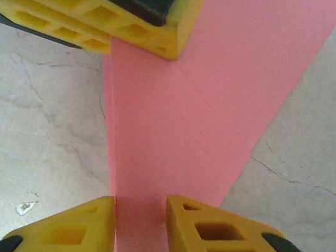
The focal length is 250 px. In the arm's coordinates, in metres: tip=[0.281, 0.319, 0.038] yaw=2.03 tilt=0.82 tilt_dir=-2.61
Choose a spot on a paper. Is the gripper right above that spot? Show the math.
Paper: at (190, 121)
Going straight down, the gripper lands at: (142, 210)
Gap right in the picture ≈ 0.022 m
Gap up in the picture ≈ 0.036 m
Picture right, in the arm's axes = (cos(yaw), sin(yaw)) = (cos(2.03), sin(2.03)) = (-0.443, 0.896)
Picture up, in the arm's axes = (-sin(yaw), cos(yaw)) = (-0.896, -0.443)
Move = gap right · picture right + gap up · picture up = 0.022 · (-0.443, 0.896) + 0.036 · (-0.896, -0.443) = (-0.042, 0.004) m
Goal = tip + move = (0.281, 0.319) + (-0.042, 0.004) = (0.239, 0.323) m
Distance to move = √((-0.042)² + 0.004²) = 0.042 m
Lined up (within 0.02 m)? 0.042 ≥ 0.02, so no
